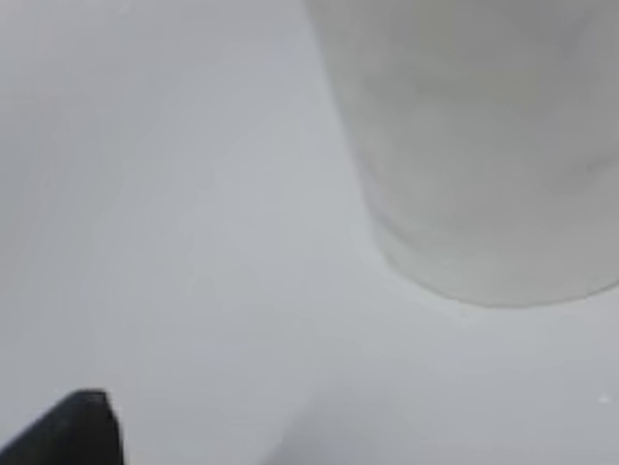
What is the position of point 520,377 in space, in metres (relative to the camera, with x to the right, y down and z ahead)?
(0.030, 0.021, 0.153)

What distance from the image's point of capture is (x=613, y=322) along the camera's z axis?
0.157 meters

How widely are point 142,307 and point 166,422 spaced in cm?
2.5

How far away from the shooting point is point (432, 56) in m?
0.128

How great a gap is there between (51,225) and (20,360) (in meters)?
0.032

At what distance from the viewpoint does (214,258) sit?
186mm

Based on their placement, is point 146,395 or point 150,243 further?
point 150,243

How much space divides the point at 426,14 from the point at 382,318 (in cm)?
5.9

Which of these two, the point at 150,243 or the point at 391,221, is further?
the point at 150,243

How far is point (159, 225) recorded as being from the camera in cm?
19.5

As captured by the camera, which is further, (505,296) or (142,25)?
(142,25)

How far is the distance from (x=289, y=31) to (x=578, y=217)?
0.103 m

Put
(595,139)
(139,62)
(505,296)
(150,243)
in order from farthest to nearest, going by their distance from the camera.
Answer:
(139,62)
(150,243)
(505,296)
(595,139)

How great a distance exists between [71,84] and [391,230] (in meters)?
0.098

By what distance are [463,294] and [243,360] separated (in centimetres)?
3.5

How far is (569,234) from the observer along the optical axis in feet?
0.501

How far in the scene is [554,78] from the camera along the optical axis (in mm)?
130

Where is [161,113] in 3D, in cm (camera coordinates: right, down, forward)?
(-2.9, -2.4, 22.1)

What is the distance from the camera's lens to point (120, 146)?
21.4 cm

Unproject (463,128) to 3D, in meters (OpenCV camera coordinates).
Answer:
(0.020, -0.013, 0.136)

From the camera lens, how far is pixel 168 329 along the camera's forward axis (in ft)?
0.576

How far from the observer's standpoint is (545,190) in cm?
14.5

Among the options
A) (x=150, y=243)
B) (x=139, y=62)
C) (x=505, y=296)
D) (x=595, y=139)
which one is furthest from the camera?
(x=139, y=62)
